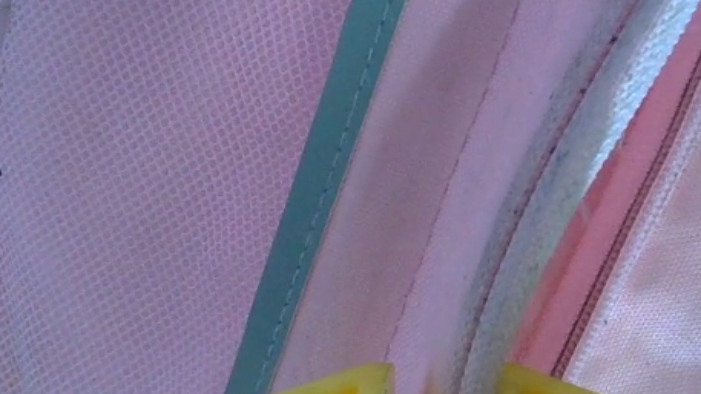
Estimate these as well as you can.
Q: For alignment with the smooth grey-green tape strip, how much vertical motion in the tool frame does the gripper need?
a) down 0.9 inches b) up 0.9 inches
A: b)
Q: Looking at the gripper, is the smooth grey-green tape strip off to its left or its right?
a) left b) right
A: a)
Q: Does the TCP fall short of the smooth grey-green tape strip after 3 inches along its heading?
a) No b) Yes
A: a)
